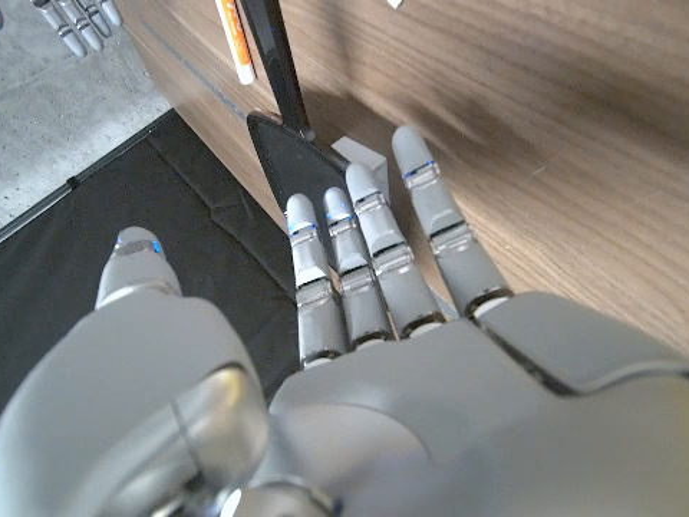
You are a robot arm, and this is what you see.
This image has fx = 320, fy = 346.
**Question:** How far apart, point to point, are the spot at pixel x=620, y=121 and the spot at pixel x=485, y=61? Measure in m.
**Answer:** 0.063 m

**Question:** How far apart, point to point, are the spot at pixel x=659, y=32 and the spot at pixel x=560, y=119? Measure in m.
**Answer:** 0.040 m

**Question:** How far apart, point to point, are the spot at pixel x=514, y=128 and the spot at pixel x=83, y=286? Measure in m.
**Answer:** 0.852 m

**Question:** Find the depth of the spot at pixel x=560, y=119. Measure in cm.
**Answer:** 15.5 cm

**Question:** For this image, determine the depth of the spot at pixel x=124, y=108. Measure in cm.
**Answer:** 86.5 cm

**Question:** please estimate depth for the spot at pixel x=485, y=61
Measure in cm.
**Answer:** 16.5 cm

